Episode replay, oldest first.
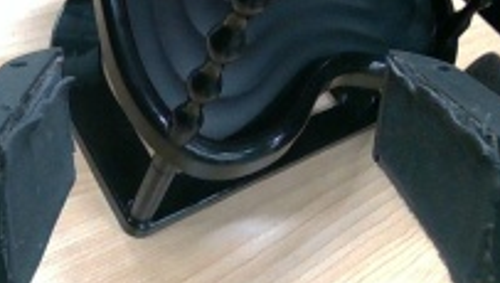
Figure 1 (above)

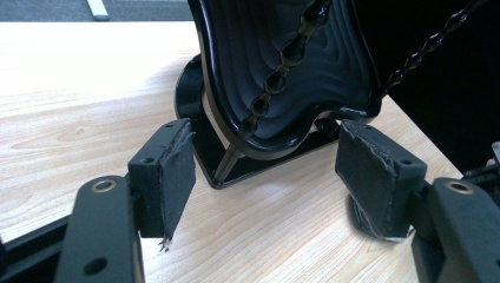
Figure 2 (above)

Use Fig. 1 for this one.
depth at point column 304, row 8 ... 35.1 cm
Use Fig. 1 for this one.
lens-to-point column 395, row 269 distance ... 41.4 cm
